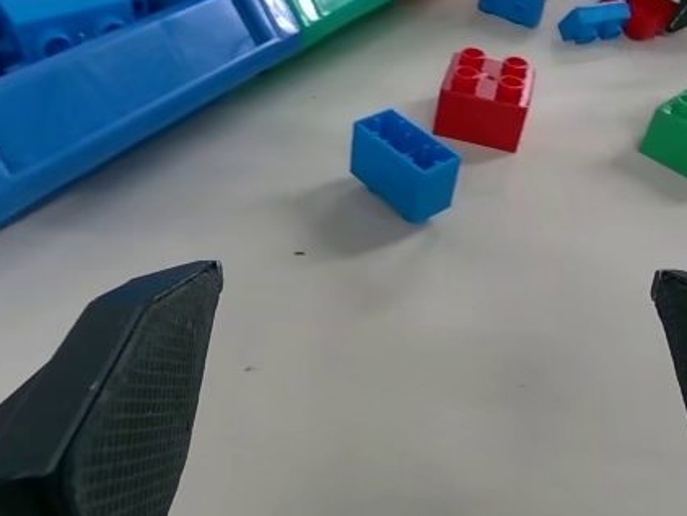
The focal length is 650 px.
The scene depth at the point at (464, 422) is 14.0 centimetres.
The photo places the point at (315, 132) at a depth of 22.2 centimetres.
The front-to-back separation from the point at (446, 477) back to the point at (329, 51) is 13.0 centimetres.
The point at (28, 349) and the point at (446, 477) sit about 9.8 centimetres from each other.
